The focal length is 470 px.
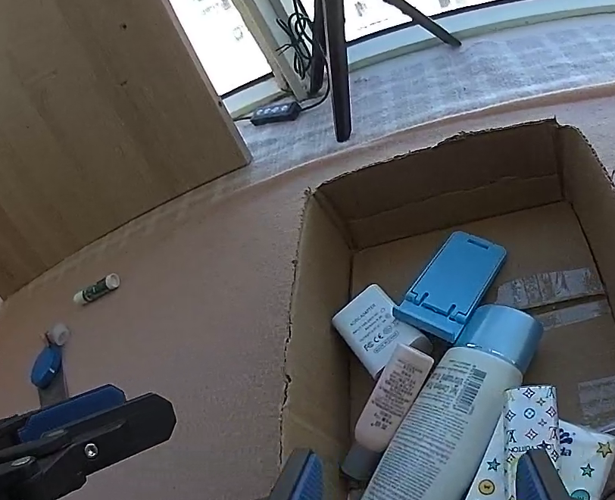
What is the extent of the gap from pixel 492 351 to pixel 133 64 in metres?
0.448

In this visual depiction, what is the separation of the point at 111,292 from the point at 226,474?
0.291 metres

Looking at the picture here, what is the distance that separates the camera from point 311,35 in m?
0.481

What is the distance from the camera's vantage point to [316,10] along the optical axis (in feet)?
1.471

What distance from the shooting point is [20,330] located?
58.7 centimetres

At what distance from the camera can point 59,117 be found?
0.496m

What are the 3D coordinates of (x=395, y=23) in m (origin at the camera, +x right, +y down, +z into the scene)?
(0.094, -0.292, 0.539)

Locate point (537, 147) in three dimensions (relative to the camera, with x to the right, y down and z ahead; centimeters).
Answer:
(13.4, -6.7, 25.5)

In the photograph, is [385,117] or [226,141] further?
[226,141]

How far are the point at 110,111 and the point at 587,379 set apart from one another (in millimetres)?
519

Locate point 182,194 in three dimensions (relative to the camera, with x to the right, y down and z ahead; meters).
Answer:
(-0.150, -0.069, 0.544)

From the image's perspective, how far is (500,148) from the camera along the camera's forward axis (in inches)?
10.32

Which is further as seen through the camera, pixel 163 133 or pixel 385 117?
pixel 163 133

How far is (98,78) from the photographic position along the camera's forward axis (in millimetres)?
463

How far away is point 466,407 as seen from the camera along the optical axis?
0.188m

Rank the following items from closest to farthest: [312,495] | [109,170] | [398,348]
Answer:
[312,495], [398,348], [109,170]

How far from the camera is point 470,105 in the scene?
397 millimetres

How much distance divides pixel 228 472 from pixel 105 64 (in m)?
0.426

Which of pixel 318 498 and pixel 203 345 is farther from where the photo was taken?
pixel 203 345

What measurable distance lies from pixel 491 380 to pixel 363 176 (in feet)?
0.495

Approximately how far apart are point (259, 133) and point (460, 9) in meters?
0.289

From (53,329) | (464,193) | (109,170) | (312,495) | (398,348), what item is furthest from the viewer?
(109,170)

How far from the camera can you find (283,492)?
0.302 ft
